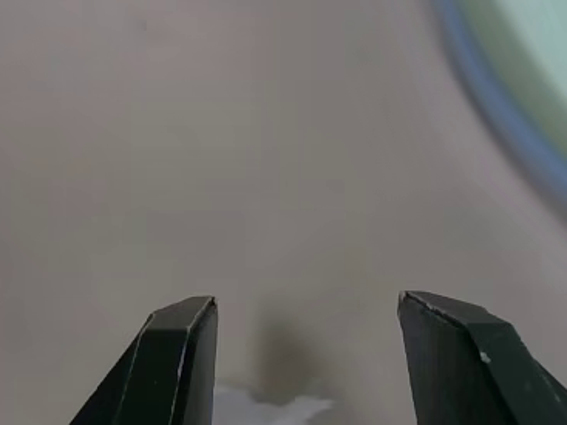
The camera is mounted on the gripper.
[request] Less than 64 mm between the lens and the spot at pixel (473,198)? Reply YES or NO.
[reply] NO
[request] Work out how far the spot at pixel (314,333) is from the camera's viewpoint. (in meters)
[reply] Looks like 0.133 m.
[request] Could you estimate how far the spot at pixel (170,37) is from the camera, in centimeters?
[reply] 15.4 cm from the camera.
